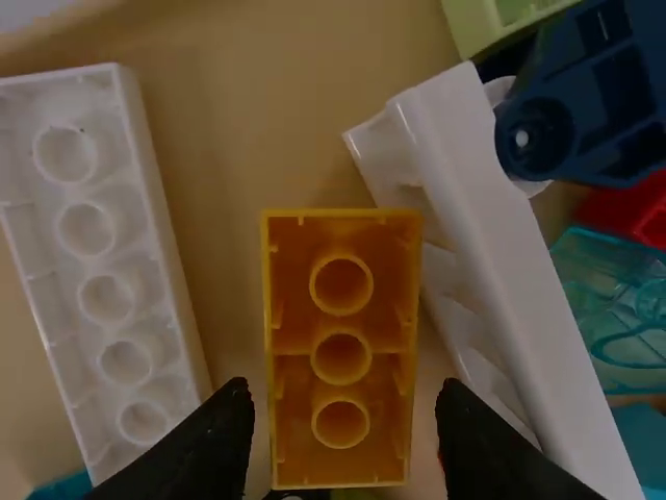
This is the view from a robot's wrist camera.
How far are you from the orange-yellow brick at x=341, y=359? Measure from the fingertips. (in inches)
0.6 in.
